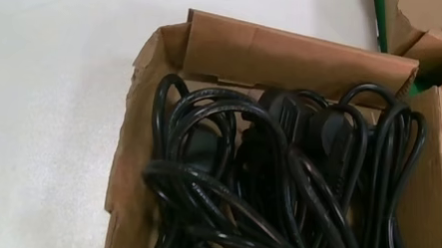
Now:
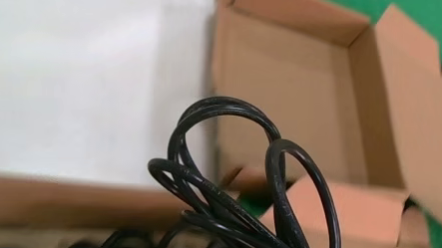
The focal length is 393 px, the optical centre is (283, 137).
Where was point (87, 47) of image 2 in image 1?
out of view
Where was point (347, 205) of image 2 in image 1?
out of view
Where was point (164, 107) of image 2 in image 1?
out of view
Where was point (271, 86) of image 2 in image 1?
out of view
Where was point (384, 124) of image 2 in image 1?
out of view
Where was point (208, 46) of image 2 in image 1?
out of view
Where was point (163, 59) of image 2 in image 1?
out of view
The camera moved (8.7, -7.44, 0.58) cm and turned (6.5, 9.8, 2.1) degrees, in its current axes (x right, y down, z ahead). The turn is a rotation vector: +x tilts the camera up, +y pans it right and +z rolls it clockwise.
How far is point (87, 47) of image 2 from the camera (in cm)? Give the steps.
In image 1: out of view, so can't triangulate
Depth by eye ≈ 37.9 cm
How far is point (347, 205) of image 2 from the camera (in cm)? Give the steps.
In image 1: out of view, so can't triangulate
Depth by eye ≈ 36.0 cm
